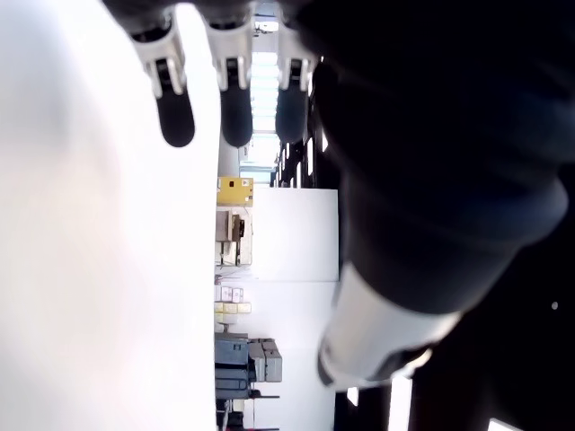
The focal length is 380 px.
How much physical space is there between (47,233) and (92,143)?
4.8 cm

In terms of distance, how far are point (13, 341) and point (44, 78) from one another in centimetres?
7.9

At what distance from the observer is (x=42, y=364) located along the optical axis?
0.297 ft

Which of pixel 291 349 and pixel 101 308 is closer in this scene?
pixel 101 308

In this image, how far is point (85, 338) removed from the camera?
12.7 cm

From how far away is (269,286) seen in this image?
4.261 m

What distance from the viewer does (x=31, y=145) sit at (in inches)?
3.47

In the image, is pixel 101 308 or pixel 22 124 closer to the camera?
pixel 22 124

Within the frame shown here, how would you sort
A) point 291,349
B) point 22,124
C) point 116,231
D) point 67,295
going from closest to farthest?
point 22,124 < point 67,295 < point 116,231 < point 291,349

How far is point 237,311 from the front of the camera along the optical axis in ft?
13.635

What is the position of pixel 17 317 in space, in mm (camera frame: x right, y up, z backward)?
(-76, -29, -80)

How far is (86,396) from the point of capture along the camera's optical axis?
0.120 m

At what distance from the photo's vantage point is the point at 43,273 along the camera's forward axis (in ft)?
0.321

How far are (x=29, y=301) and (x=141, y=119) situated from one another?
0.141 meters

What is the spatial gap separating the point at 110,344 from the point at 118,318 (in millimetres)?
16

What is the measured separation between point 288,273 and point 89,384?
421.7 cm

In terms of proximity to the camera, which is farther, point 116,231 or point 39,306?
point 116,231

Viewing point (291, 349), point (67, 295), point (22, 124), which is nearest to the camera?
point (22, 124)

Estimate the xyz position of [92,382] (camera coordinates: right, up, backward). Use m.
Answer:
(-0.081, -0.069, -0.128)

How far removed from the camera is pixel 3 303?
74 mm

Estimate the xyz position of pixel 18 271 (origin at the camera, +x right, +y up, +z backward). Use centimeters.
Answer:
(-7.6, -1.5, -8.3)

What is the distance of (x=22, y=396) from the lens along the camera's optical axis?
7.5cm
